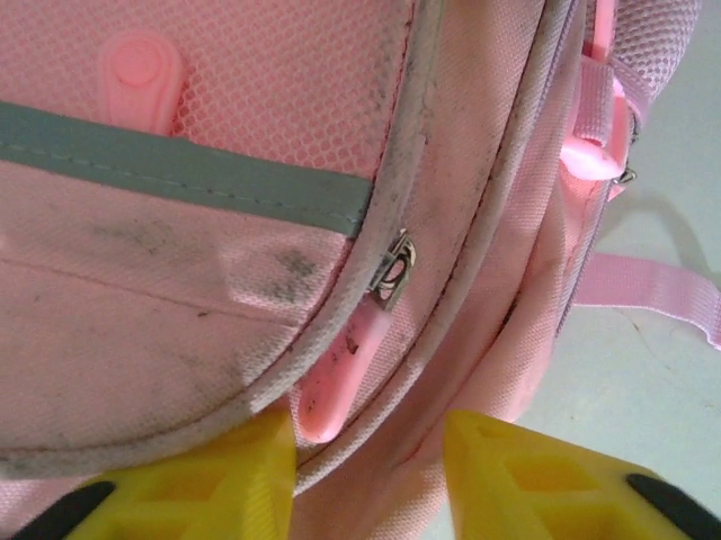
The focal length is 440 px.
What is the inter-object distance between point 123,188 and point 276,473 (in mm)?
56

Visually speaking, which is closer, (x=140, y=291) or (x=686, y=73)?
(x=140, y=291)

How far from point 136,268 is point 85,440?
1.11 inches

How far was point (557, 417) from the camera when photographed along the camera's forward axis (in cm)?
19.5

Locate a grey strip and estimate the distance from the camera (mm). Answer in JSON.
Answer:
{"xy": [168, 168], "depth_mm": 73}

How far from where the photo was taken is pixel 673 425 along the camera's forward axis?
7.81 inches

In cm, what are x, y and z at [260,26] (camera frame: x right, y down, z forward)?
(-1.8, -4.2, 7.7)

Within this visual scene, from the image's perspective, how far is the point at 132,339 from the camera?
7.3 cm

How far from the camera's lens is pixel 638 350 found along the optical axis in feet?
0.658

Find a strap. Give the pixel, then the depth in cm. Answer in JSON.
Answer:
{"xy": [653, 294], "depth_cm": 20.3}

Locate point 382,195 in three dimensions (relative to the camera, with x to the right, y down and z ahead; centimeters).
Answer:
(0.3, -1.2, 7.4)

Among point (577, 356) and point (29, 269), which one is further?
point (577, 356)

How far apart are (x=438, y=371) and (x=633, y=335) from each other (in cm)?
14.3

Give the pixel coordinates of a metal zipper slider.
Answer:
(394, 268)

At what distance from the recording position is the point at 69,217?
0.073 m

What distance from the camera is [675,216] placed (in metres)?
0.208

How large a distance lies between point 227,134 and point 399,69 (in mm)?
31

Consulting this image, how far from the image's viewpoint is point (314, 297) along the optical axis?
2.90 inches

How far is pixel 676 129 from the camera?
0.695 feet
